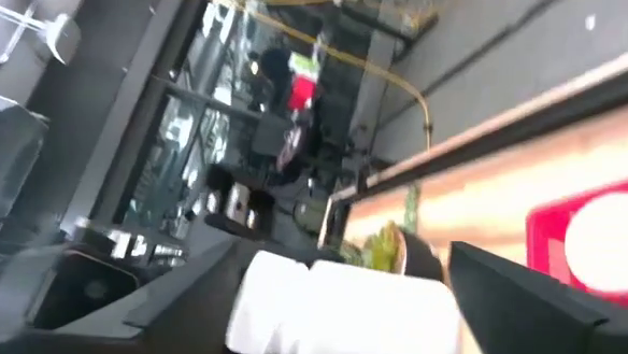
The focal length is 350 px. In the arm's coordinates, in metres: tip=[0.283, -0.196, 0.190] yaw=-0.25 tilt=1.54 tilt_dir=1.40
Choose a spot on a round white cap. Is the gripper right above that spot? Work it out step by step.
Round white cap: at (602, 239)
Spot straight below the gripper: right of the image
Offset right in the image ≈ 0.019 m, after correcting for the viewing angle (in raw pixels, the point is left of the landing spot)
Offset up in the image ≈ 0.047 m
Image right, in the arm's axes = (cos(yaw), sin(yaw)) = (cos(-0.25), sin(-0.25)) = (0.969, -0.247)
Image up, in the arm's axes = (-sin(yaw), cos(yaw)) = (0.247, 0.969)
Move = offset right × image right + offset up × image up = 0.019 × (0.969, -0.247) + 0.047 × (0.247, 0.969) = (0.030, 0.041) m
Target = tip + move = (0.283, -0.196) + (0.030, 0.041) = (0.313, -0.155) m
Distance to move = √(0.030² + 0.041²) = 0.051 m
Lined up (within 0.02 m)? 0.051 ≥ 0.02, so no
